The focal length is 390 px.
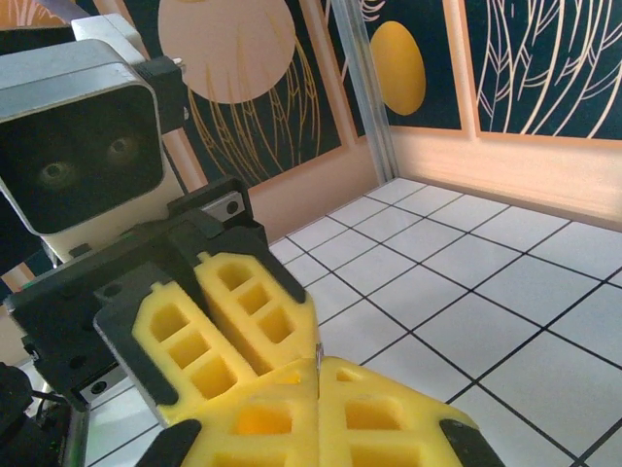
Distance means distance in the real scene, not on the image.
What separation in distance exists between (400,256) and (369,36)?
1.556ft

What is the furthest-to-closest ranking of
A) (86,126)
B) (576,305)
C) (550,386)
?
(576,305)
(550,386)
(86,126)

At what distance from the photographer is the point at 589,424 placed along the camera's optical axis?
0.309 meters

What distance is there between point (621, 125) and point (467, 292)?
0.884 ft

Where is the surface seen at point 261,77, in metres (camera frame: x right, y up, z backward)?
(-0.096, 0.316, -0.755)

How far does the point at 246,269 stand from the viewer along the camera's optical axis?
0.439 ft

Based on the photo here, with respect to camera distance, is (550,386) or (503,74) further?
(503,74)

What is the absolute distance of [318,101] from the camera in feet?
2.680

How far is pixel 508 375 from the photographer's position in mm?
370

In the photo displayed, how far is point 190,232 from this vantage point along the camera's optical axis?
145mm

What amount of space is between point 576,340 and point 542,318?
41 millimetres

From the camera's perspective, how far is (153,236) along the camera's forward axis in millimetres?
143

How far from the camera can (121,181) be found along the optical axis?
124 millimetres

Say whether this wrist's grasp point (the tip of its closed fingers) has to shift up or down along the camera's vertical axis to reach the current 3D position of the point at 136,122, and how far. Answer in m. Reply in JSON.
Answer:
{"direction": "up", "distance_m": 0.068}

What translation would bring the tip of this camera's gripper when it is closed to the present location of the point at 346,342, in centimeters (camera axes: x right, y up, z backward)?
(4.3, -9.8, -38.8)

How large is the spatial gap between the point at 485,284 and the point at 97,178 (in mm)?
476

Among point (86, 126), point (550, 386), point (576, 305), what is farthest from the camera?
point (576, 305)

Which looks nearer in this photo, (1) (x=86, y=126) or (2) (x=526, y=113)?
(1) (x=86, y=126)

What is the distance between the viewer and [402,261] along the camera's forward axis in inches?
23.28

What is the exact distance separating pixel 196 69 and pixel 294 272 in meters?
0.414

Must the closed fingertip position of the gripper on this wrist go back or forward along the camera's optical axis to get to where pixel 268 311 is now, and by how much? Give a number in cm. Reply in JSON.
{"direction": "forward", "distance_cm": 2.8}

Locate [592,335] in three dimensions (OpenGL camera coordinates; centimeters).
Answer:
(28.0, -9.7, -37.8)

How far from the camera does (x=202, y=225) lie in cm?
14.8

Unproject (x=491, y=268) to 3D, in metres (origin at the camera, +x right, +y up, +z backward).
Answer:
(0.242, -0.041, -0.512)

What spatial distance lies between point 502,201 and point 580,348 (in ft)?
1.080

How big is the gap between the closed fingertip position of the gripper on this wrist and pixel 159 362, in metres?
0.046

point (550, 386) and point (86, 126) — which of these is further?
point (550, 386)
